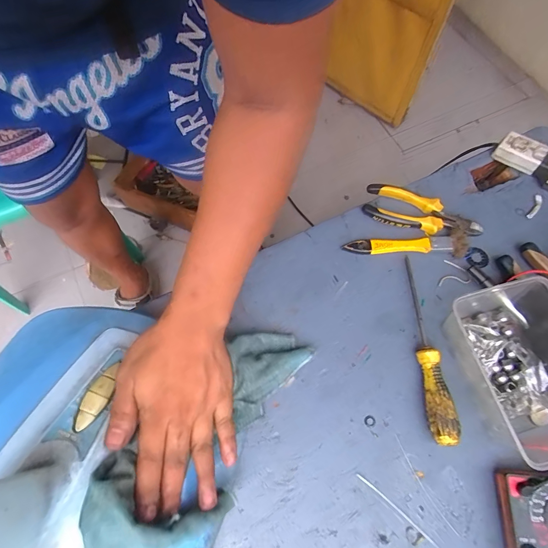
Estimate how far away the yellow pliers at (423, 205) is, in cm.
47.6
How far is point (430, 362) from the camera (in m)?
0.395
